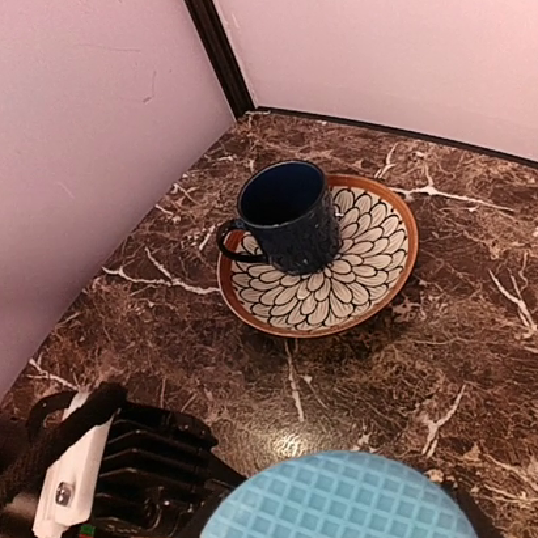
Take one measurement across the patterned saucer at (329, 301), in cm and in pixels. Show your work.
Physical span: about 19.6 cm
Opposite edges: (246, 322), (406, 205)
Span in the image = sqrt((406 - 246)^2 + (322 - 205)^2) = 198 px
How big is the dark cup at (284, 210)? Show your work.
Physical span: about 10.5 cm
Opposite edges: (272, 265), (296, 161)
Span in the image = sqrt((296 - 272)^2 + (265 - 161)^2) = 107 px
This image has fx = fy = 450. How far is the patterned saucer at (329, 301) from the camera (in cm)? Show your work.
Depth = focal length * physical span / span in the image = 450 * 19.6 / 198 = 44.5 cm
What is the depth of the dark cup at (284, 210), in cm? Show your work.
Depth = focal length * physical span / span in the image = 450 * 10.5 / 107 = 44.2 cm
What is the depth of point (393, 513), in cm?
8.2
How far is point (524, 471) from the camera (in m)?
0.314
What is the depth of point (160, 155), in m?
0.640
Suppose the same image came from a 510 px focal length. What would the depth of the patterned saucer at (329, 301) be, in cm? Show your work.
Depth = focal length * physical span / span in the image = 510 * 19.6 / 198 = 50.5 cm
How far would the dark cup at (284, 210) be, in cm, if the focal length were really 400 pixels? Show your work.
Depth = focal length * physical span / span in the image = 400 * 10.5 / 107 = 39.3 cm
